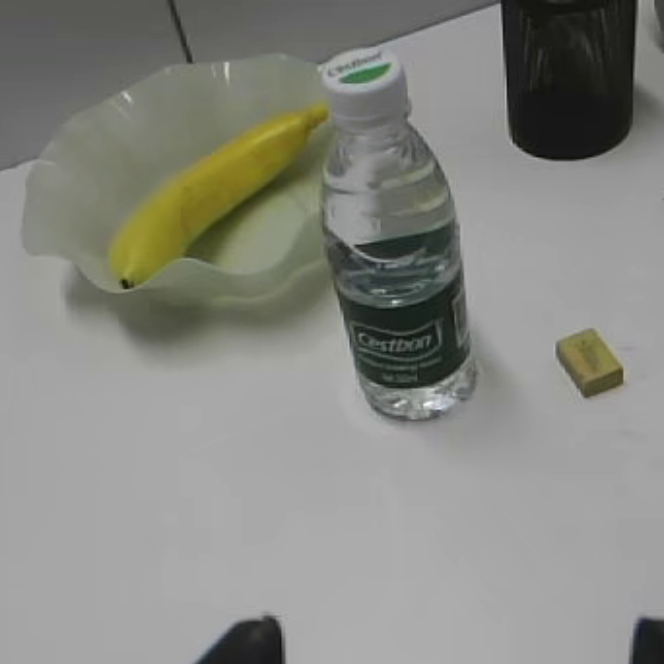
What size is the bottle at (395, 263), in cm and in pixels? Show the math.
Actual size: about 16.9 cm
Edges: (366, 49), (416, 418)
Size in the image = sqrt((416 - 366)^2 + (418 - 49)^2) = 372 px
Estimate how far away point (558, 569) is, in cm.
40.1
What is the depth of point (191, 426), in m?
0.48
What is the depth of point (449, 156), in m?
0.61
